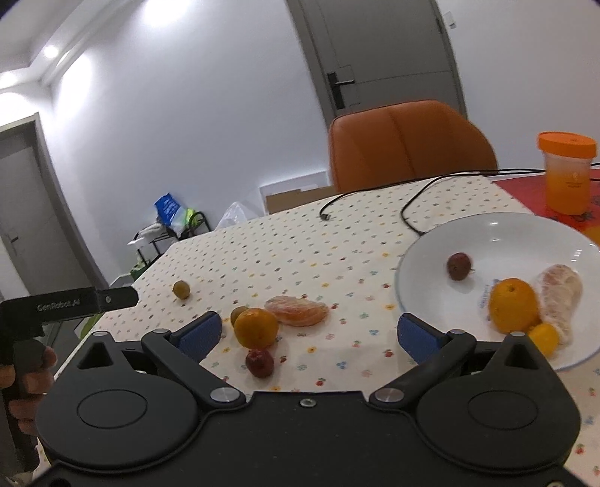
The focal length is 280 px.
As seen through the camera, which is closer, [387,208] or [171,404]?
[171,404]

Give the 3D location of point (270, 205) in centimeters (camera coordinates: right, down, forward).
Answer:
(-24.4, -26.8, 178.1)

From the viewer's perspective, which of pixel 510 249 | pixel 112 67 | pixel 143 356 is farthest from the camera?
pixel 112 67

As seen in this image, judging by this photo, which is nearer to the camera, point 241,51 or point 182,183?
point 241,51

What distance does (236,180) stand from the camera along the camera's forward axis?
178.7cm

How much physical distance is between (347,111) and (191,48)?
1.120 metres

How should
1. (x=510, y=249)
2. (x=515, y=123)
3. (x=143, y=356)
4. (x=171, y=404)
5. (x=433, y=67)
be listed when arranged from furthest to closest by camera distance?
(x=433, y=67) → (x=515, y=123) → (x=510, y=249) → (x=143, y=356) → (x=171, y=404)

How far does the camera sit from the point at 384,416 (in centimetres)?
5.0

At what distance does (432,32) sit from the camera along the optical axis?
46.12 inches

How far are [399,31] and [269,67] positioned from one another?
0.813 meters

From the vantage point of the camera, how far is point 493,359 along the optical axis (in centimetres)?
6.3

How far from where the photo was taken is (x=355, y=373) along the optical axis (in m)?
0.192

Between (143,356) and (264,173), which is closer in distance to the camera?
(143,356)

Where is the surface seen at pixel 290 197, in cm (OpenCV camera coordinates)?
(-11.5, -31.4, 173.6)

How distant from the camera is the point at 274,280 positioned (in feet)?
1.140

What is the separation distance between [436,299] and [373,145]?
1.635 ft

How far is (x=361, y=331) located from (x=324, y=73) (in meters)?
1.601

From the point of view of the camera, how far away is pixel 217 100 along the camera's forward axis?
5.066ft

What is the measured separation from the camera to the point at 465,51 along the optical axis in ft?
3.497

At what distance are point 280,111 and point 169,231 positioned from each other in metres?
1.147

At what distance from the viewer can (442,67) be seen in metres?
1.272

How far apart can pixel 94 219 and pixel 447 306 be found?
2.888m

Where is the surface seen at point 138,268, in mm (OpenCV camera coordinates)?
(-1395, 173, 1986)
